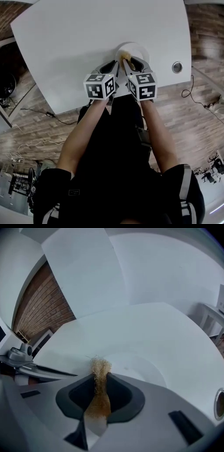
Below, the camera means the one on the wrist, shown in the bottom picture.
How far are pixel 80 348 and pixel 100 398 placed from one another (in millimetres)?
162

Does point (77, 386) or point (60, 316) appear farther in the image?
point (60, 316)

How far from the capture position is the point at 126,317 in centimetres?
28.1

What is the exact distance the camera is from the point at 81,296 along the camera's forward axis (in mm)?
352

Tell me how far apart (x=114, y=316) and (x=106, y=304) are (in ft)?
0.443

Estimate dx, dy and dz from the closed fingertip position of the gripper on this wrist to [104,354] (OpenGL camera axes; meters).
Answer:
(0.005, 0.016, -0.066)

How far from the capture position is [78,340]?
0.801 feet

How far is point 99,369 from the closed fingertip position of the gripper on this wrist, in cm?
1.3

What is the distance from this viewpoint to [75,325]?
37.7 centimetres

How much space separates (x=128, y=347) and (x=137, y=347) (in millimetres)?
22

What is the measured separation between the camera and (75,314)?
17.23 inches

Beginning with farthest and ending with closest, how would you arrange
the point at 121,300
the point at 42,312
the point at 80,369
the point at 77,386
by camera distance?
the point at 42,312
the point at 121,300
the point at 80,369
the point at 77,386

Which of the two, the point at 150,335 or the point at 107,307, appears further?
the point at 107,307

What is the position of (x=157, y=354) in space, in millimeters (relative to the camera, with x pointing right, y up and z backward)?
(104, -32, -137)

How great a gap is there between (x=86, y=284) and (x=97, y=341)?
0.355 m

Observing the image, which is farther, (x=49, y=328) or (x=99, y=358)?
(x=49, y=328)

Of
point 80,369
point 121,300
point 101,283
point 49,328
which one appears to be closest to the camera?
point 80,369

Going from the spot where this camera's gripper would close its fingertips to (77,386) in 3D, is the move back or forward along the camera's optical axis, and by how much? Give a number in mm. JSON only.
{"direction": "back", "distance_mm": 47}

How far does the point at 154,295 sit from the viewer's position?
395 millimetres

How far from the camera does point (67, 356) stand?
19.2cm

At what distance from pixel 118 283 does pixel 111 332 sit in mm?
300

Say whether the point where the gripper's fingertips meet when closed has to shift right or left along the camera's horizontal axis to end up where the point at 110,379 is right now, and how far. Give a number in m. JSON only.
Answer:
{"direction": "right", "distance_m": 0.022}

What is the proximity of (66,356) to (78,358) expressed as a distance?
0.060m

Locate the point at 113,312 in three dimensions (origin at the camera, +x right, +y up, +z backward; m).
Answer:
(0.009, 0.154, -0.360)

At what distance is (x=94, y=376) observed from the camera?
3.65 inches

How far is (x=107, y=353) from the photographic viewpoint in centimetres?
16.9

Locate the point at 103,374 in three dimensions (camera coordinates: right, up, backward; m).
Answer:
(-0.012, -0.052, -0.093)
